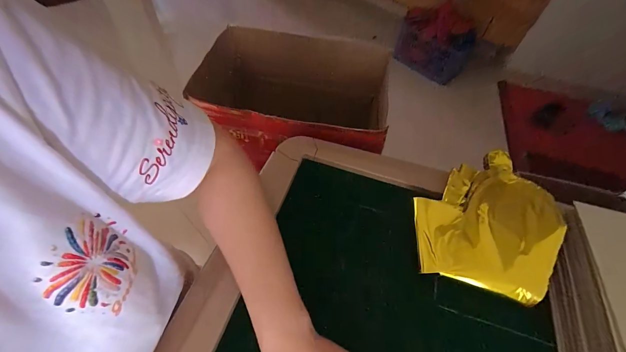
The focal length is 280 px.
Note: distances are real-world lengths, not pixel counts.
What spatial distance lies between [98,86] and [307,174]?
0.312 metres

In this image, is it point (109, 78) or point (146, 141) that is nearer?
point (109, 78)

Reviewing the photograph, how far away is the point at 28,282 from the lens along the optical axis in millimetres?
167

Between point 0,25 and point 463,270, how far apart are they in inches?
17.30

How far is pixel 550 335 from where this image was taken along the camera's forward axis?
0.324 meters

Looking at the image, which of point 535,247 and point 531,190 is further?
point 531,190

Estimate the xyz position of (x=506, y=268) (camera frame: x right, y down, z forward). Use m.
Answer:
(0.238, 0.114, 0.348)

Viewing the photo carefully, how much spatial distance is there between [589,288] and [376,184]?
273mm

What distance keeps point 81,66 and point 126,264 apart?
0.146 meters

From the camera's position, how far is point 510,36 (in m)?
0.450

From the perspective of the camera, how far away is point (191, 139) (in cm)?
24.2

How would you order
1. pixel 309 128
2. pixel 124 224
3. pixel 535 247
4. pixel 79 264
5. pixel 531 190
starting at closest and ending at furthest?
pixel 79 264, pixel 124 224, pixel 535 247, pixel 531 190, pixel 309 128

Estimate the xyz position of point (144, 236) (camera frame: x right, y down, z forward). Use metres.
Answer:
(-0.150, 0.054, 0.253)

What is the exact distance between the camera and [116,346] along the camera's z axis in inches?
8.87

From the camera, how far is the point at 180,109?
0.819 ft

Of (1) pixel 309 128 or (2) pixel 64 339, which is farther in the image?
(1) pixel 309 128

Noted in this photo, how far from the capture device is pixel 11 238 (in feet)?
0.508

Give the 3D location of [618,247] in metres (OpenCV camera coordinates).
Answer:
(0.380, 0.089, 0.353)

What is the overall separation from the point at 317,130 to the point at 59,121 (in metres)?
0.390

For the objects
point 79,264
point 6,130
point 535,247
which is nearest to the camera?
point 6,130

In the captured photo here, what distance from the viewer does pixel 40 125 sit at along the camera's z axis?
0.159m

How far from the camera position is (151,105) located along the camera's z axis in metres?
0.215

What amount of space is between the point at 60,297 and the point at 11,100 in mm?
124
